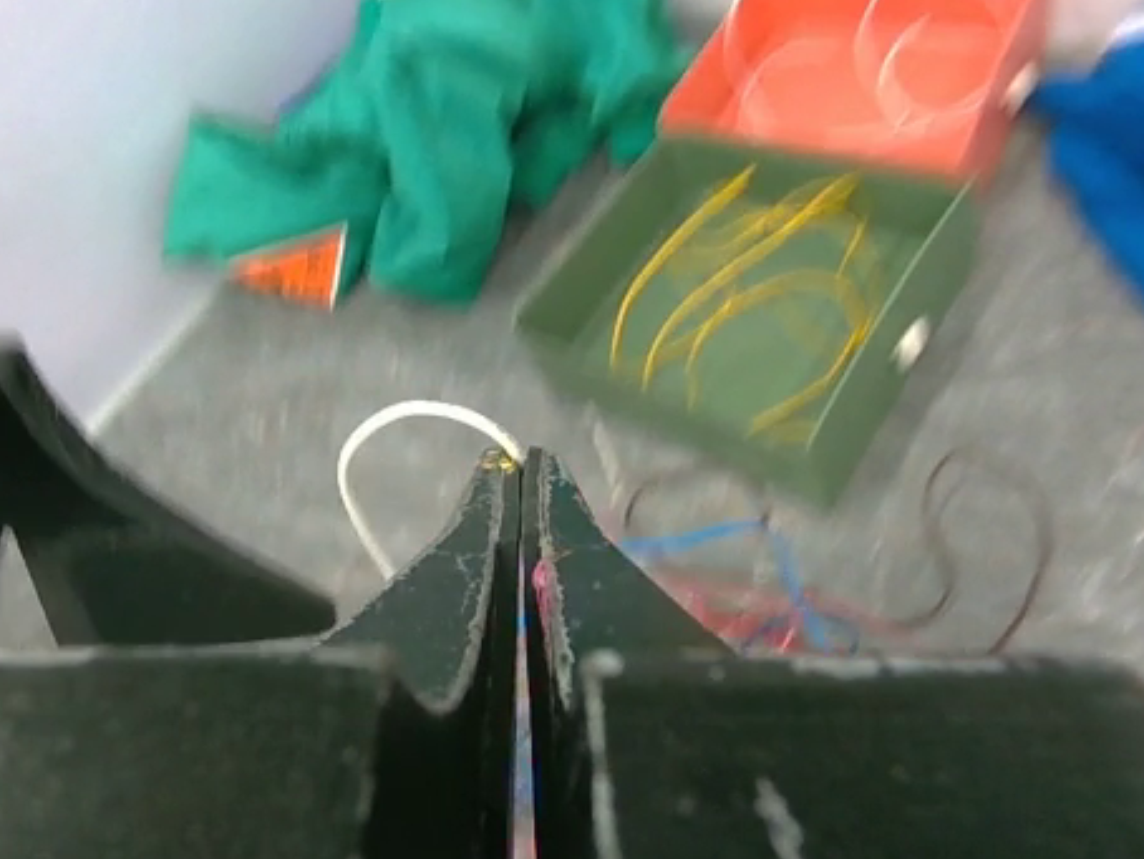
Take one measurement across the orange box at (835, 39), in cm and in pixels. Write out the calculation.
Actual size ≈ 20.3 cm
Edge pixels: (724, 22), (1035, 72)
Size in the image = √((1035 - 724)² + (72 - 22)²) = 315 px
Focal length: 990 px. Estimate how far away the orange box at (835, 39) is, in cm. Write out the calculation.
Distance = focal length × actual size / size in the image = 990 × 20.3 / 315 = 63.8 cm
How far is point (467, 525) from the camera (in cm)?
11.0
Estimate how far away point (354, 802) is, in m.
0.033
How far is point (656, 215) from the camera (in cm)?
64.4
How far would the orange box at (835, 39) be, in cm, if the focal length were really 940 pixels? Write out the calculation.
Distance = focal length × actual size / size in the image = 940 × 20.3 / 315 = 60.6 cm
